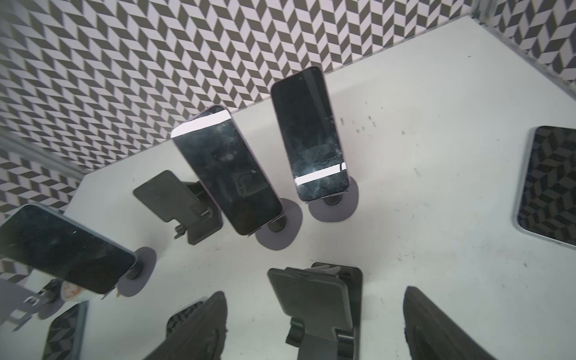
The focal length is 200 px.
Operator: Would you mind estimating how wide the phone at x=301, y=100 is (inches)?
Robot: Width-wise, the phone at x=301, y=100 comes in at 2.6 in.
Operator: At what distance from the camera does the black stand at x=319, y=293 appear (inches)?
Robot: In camera coordinates, the black stand at x=319, y=293 has a depth of 6.4 in.
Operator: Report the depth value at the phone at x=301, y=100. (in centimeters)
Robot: Seen from the camera, the phone at x=301, y=100 lies at a depth of 24.1 cm.
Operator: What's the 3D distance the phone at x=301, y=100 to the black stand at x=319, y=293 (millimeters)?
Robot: The real-world distance between the phone at x=301, y=100 and the black stand at x=319, y=293 is approximately 195 mm.
